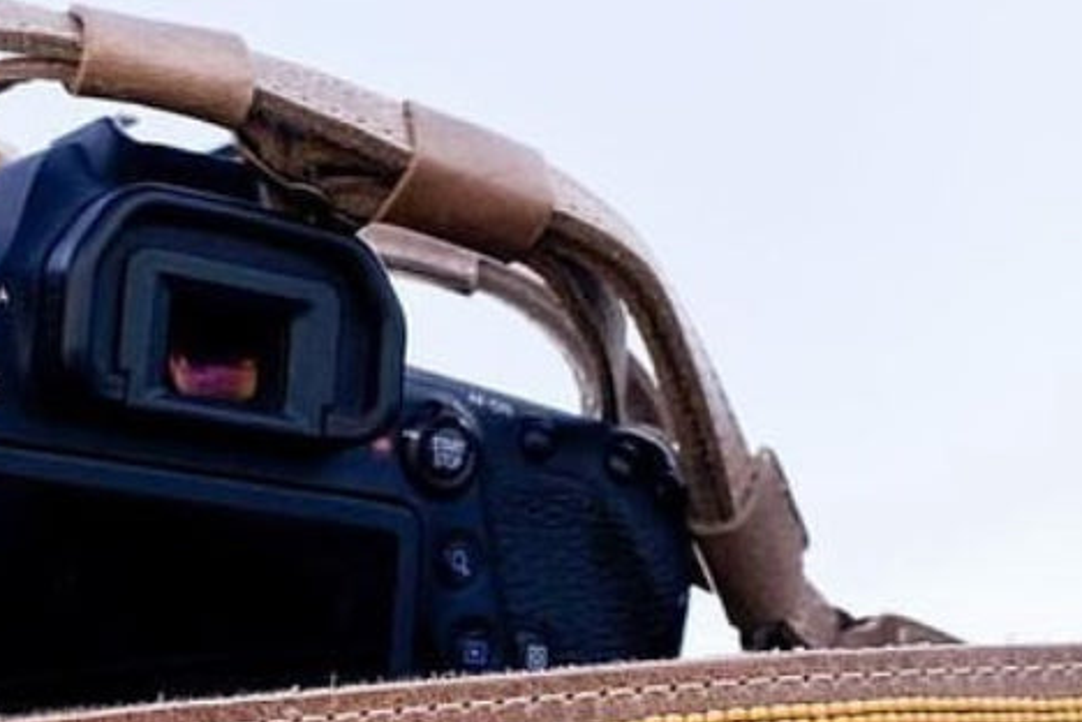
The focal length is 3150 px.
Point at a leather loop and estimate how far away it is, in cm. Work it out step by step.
Position in the image: (162, 65)
Opposite edges: (82, 45), (250, 91)
Size in the image = sqrt((250 - 82)**2 + (91 - 45)**2) = 174 px
Real size ~ 2.2 cm
Distance from the camera = focal length * real size / size in the image = 3150 * 2.2 / 174 = 39.8 cm
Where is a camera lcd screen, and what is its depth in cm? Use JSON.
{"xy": [114, 591], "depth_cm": 39.4}
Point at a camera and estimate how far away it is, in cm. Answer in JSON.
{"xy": [86, 491], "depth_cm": 39.0}
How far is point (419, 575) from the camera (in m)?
0.415
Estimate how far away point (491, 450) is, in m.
0.426
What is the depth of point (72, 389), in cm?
38.5
